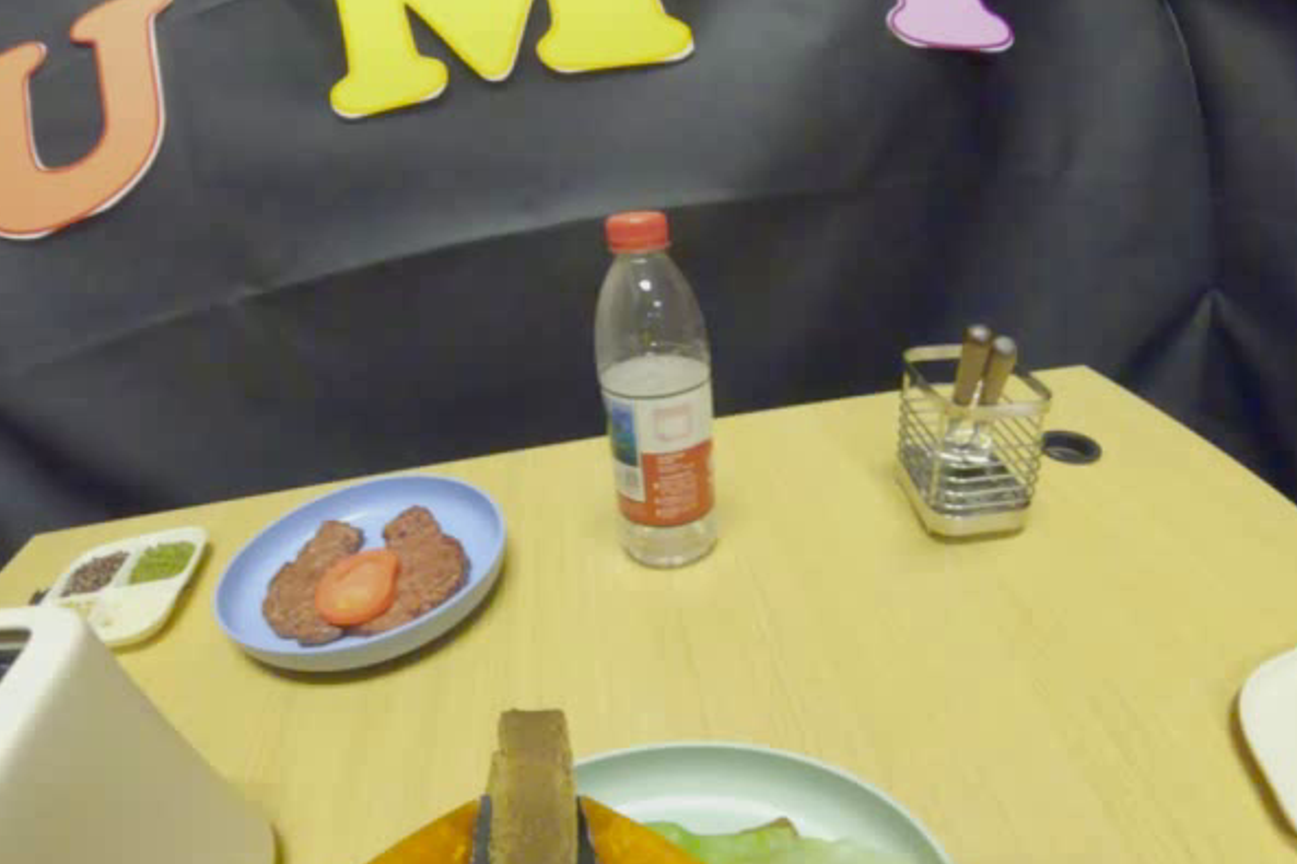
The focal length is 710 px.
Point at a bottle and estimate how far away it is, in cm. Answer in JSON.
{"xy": [646, 318], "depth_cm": 36.0}
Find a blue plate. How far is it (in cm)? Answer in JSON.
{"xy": [364, 504], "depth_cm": 55.5}
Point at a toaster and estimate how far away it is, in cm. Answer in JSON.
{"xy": [14, 849], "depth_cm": 12.5}
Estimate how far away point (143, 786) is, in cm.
19.8
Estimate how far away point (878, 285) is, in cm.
66.1
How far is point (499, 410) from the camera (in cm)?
73.1
